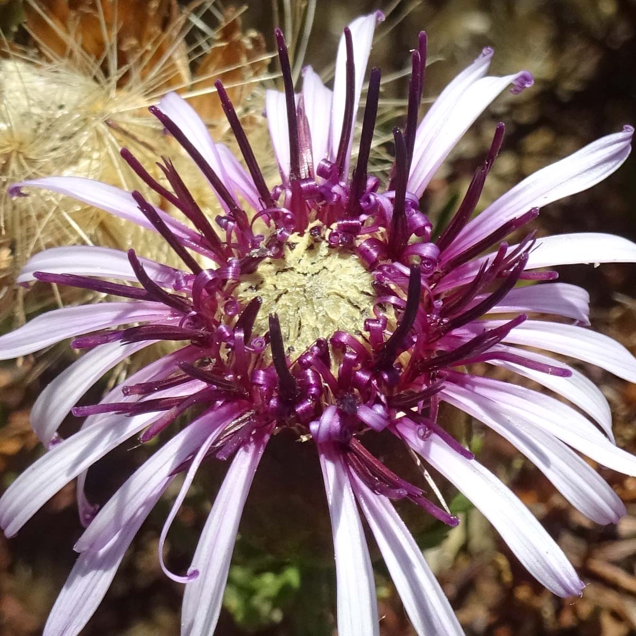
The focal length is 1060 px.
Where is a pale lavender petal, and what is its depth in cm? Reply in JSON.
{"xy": [108, 201], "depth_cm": 6.7}
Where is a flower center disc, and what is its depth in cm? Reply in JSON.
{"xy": [310, 291], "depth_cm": 6.4}
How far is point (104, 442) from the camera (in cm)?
6.1
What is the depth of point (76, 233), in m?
0.082
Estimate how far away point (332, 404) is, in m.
0.061
